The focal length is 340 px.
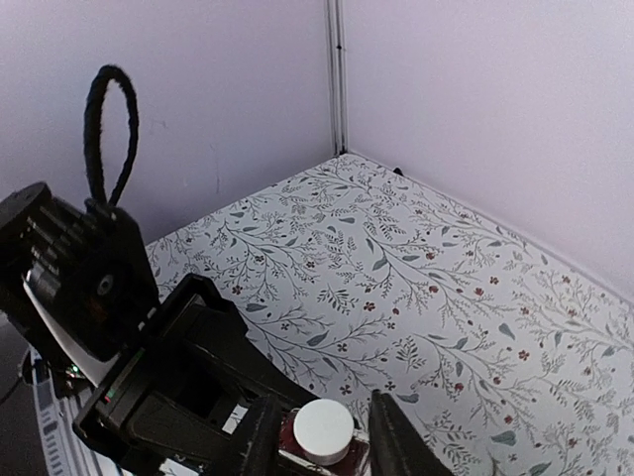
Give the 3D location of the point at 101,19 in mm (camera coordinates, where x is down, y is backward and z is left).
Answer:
(-375, -418, 376)

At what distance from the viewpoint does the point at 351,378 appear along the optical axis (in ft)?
1.286

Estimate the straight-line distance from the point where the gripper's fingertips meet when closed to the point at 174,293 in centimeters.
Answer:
9.7

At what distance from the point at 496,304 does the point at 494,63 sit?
0.404 meters

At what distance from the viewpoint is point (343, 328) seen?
1.482ft

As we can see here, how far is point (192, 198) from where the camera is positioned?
0.719 meters

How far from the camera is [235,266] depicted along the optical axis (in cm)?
56.3

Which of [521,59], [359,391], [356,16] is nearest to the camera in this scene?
[359,391]

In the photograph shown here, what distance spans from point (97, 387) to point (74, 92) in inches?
22.57

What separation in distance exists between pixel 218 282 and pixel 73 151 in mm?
373

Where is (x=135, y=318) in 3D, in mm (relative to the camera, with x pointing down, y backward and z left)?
(28, -101, 62)

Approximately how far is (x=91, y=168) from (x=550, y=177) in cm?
62.9

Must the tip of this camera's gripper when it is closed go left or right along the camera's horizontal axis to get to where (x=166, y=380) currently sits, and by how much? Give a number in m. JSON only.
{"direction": "left", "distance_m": 0.064}

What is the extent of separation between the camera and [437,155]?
2.225 feet

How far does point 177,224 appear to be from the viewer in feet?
2.370

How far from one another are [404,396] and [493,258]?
0.301m

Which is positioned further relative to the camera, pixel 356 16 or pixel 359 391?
pixel 356 16

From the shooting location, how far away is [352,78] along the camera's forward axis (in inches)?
30.31

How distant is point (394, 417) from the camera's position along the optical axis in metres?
0.076

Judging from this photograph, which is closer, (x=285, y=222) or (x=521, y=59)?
(x=521, y=59)

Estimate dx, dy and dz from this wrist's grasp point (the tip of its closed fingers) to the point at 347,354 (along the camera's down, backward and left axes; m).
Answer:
(0.101, -0.325, -0.036)

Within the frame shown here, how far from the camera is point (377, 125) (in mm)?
778

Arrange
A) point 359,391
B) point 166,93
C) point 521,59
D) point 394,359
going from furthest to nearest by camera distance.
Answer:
1. point 166,93
2. point 521,59
3. point 394,359
4. point 359,391

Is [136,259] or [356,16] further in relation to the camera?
[356,16]

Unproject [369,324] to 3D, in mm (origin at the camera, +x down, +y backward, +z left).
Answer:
(123, -454, -72)

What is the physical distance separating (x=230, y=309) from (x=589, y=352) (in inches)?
19.65

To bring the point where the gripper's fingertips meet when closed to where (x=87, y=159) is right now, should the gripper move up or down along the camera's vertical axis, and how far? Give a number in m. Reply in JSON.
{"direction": "up", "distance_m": 0.079}
